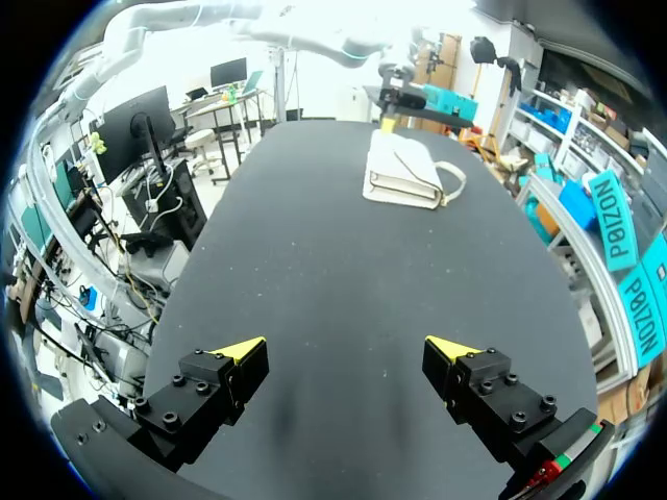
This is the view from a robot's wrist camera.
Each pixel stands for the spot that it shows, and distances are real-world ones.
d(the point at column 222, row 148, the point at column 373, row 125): 150.5 centimetres
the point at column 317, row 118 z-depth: 277.6 centimetres
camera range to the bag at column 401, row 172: 34.3 centimetres
